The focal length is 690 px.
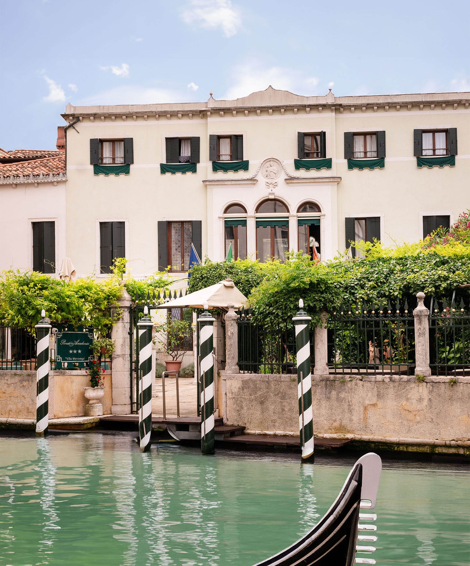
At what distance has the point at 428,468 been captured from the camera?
9109 millimetres

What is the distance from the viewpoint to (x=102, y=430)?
12.6 m

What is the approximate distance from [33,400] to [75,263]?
1086cm

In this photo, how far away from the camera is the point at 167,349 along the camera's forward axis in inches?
845

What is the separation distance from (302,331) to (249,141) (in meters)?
14.4

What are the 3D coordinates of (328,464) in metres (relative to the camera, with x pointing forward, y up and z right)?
(9.36, -2.48, 1.28)

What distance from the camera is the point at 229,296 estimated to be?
12.3 metres

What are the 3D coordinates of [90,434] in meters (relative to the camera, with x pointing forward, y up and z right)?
(12.11, -2.67, -2.56)

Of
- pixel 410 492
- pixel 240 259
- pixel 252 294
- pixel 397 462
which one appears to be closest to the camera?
pixel 410 492

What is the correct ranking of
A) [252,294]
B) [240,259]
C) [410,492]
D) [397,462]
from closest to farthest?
[410,492] < [397,462] < [252,294] < [240,259]

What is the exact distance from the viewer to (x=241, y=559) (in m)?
5.50

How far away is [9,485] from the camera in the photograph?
8.51 metres

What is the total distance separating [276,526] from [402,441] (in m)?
4.03

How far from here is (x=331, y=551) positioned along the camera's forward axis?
365cm

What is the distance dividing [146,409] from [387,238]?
13.8 meters

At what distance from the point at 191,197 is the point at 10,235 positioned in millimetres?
6458

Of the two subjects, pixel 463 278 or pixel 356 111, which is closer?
pixel 463 278

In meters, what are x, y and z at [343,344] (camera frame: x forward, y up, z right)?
(10.64, -0.96, 1.68)

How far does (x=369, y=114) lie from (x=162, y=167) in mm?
7127

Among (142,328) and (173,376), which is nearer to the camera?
(142,328)

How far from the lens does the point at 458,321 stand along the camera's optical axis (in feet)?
32.7

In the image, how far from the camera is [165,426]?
11.5 meters

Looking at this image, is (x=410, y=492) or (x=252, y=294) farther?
(x=252, y=294)
